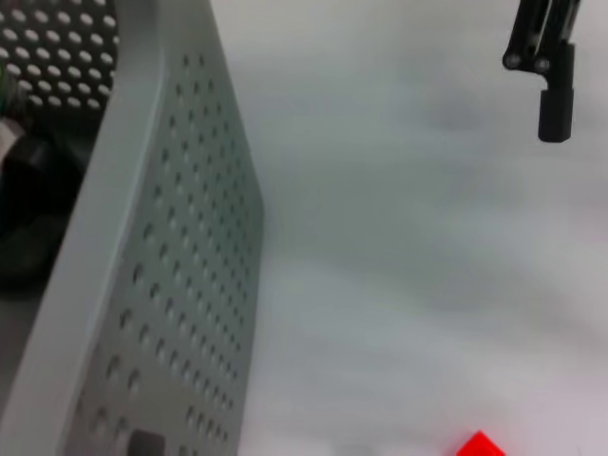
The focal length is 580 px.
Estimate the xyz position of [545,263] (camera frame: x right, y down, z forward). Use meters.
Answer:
(0.105, 0.014, 0.248)

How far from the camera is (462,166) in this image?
27.4 cm

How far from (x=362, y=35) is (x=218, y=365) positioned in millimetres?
209

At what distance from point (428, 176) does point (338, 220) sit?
0.05 m

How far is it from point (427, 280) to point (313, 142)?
0.09 metres

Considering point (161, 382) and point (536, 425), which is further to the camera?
point (536, 425)

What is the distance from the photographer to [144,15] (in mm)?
114

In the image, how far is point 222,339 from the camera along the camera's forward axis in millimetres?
189

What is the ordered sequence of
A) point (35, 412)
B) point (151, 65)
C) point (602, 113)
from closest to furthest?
point (35, 412) < point (151, 65) < point (602, 113)

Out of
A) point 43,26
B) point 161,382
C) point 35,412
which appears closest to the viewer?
point 35,412

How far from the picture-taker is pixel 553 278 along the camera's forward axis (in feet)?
0.80

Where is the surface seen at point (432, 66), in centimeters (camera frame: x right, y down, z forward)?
(7.0, -8.6, 30.3)

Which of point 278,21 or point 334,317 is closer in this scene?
point 334,317

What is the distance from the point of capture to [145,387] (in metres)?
0.13

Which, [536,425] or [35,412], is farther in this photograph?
[536,425]

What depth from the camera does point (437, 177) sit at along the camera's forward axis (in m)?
0.27

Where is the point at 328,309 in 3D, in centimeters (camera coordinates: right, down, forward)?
(1.3, 3.4, 25.0)

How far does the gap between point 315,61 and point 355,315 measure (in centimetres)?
14.6

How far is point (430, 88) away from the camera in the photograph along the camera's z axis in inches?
11.68

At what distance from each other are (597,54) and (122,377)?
28.1 centimetres

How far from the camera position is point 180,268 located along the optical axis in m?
0.15

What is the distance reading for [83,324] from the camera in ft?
0.30

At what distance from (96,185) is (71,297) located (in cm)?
2.1
